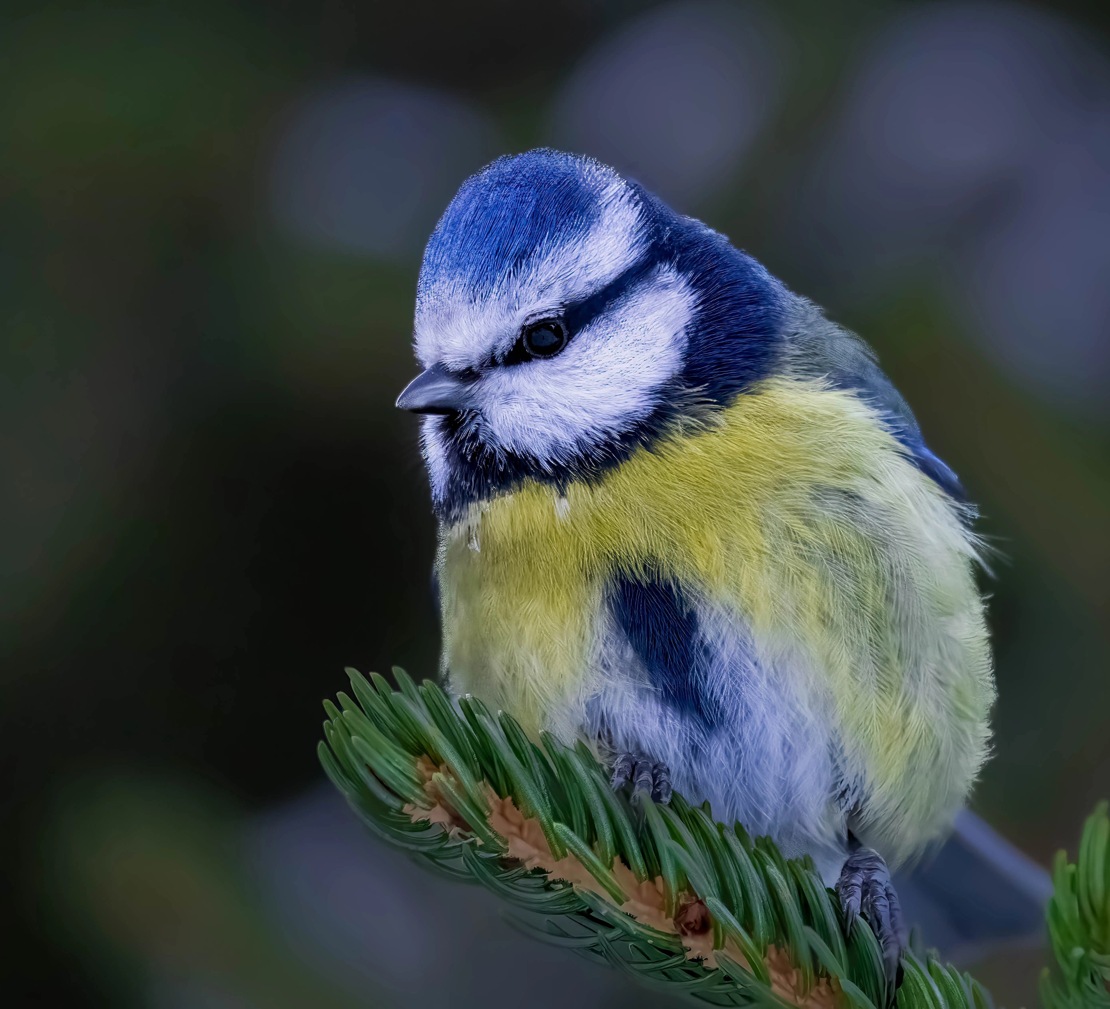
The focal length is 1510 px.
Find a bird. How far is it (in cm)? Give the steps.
Pixel: (697, 526)
Edges: (464, 182), (902, 948)
Apparent span = sqrt((902 - 464)^2 + (948 - 182)^2) = 882 px
Physical span ≈ 9.5 cm
Distance from the camera = focal length * physical span / apparent span = 1510 * 9.5 / 882 = 16.3 cm
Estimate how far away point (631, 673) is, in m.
0.159
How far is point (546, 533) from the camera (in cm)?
16.1
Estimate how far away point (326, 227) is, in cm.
21.7
